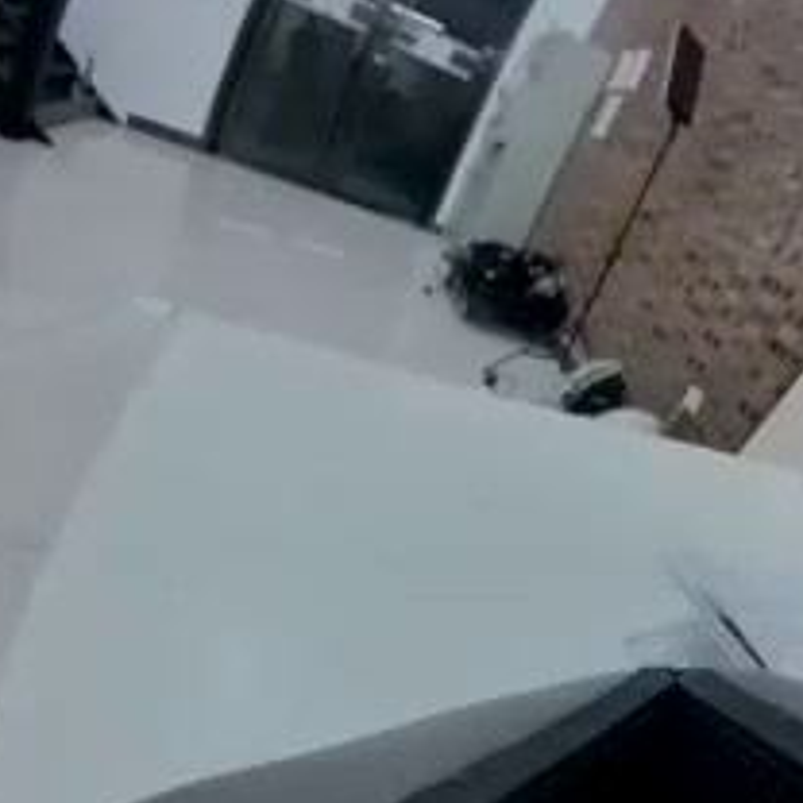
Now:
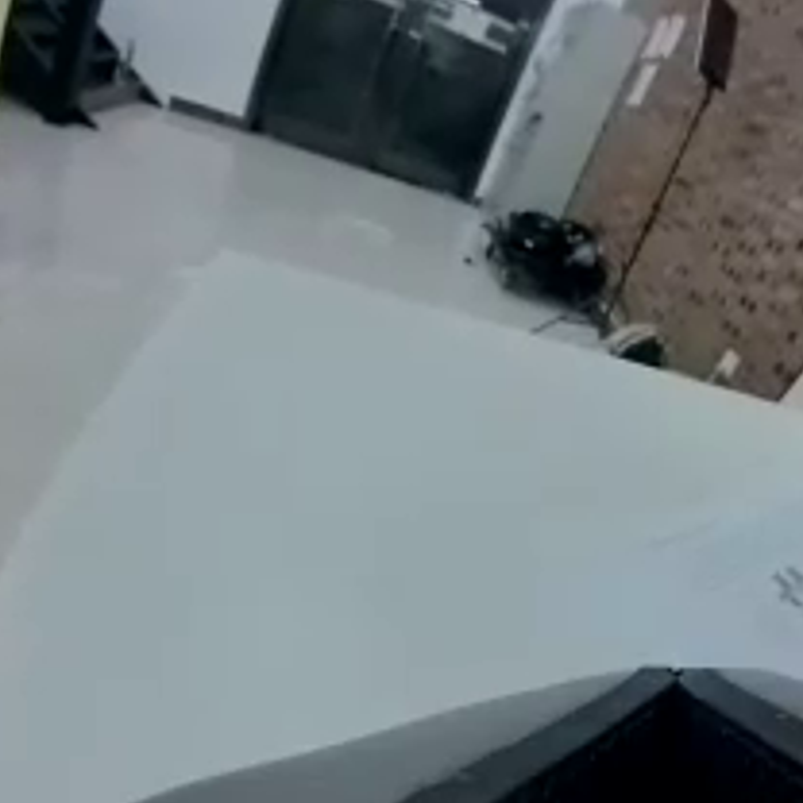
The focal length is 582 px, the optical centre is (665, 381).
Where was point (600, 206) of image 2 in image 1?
[562, 237]
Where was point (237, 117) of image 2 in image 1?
[194, 137]
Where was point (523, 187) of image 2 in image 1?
[483, 216]
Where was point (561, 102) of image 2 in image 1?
[524, 131]
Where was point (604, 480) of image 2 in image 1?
[607, 573]
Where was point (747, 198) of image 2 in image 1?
[711, 234]
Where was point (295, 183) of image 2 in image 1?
[252, 207]
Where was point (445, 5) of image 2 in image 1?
[410, 30]
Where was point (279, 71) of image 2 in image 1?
[239, 91]
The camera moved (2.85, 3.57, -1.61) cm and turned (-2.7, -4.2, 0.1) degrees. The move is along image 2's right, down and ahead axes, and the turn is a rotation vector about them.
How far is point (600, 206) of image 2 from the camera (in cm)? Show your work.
In image 1: (562, 237)
Lens distortion: small
Without the rotation = (562, 237) rotated by (2.7, 4.2, -0.1) degrees = (604, 209)
Parallax in x = 604 − 600 = 4 px, too small to triangulate
Depth ≈ 370.1 cm
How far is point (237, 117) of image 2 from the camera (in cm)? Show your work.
In image 1: (194, 137)
Lens distortion: too large to triangulate
Depth ≈ 362.0 cm
